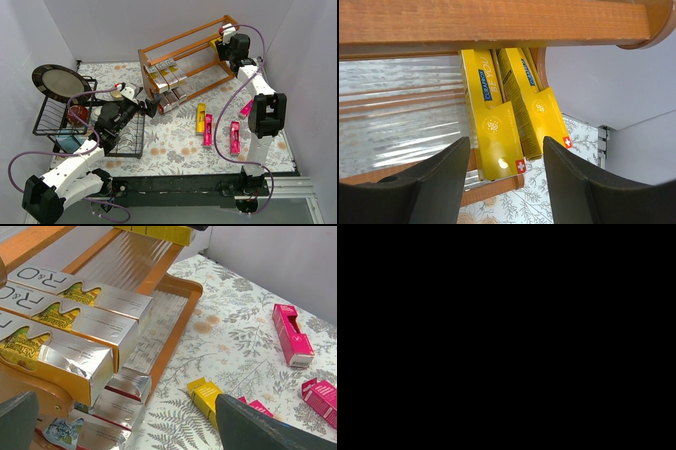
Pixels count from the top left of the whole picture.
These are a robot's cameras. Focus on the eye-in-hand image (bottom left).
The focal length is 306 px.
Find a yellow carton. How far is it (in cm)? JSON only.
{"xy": [206, 395], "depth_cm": 46.8}
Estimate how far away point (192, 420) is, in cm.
47.5
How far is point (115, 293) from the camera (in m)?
0.36
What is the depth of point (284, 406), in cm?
50.1
